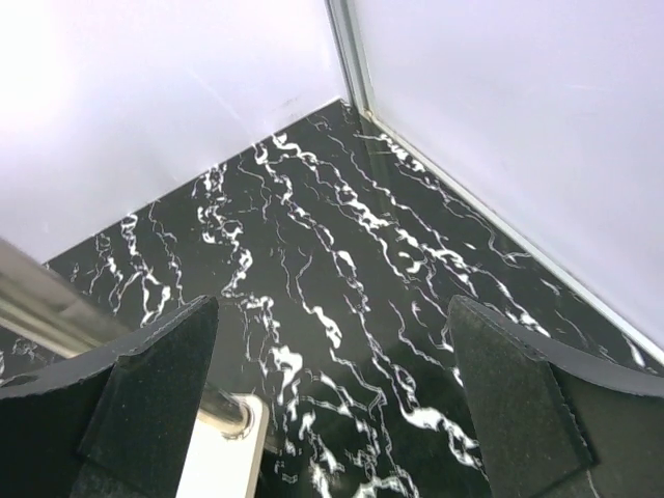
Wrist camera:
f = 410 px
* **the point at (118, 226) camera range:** 597 millimeters.
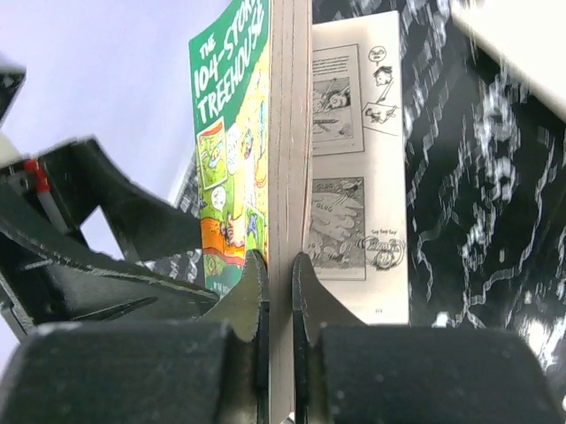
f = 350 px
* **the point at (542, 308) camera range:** 365 millimeters.
